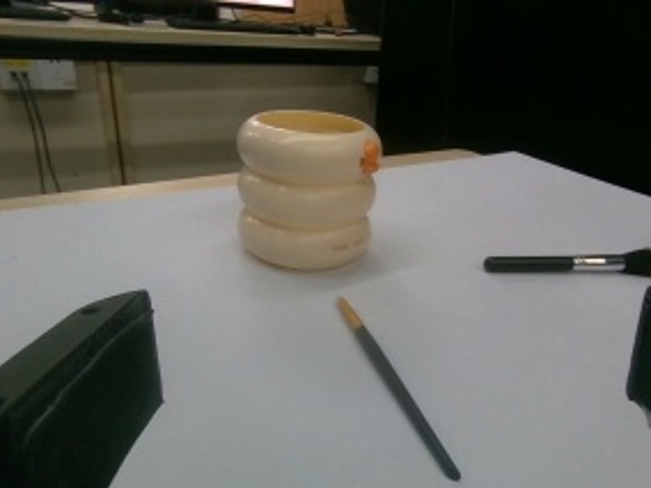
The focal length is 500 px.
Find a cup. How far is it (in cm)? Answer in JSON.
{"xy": [308, 150], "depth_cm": 31.8}
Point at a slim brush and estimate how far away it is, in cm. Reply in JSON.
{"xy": [636, 262], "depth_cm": 40.1}
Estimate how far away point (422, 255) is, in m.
0.41
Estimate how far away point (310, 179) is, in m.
0.33
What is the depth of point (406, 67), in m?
1.50
